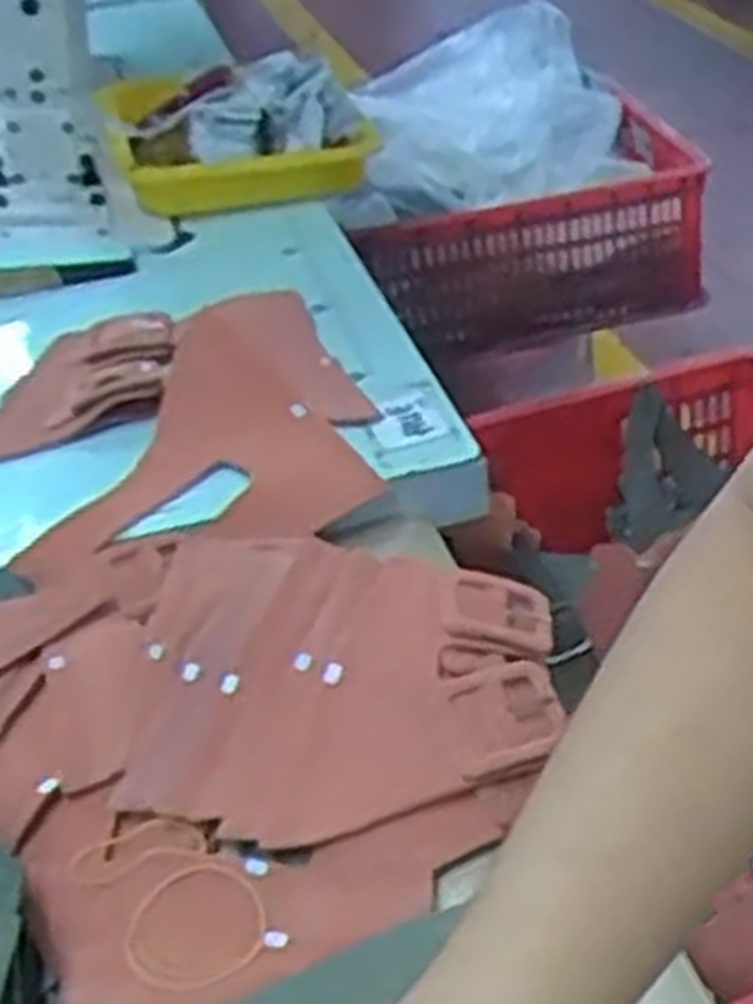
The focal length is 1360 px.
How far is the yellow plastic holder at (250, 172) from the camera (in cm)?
109.8
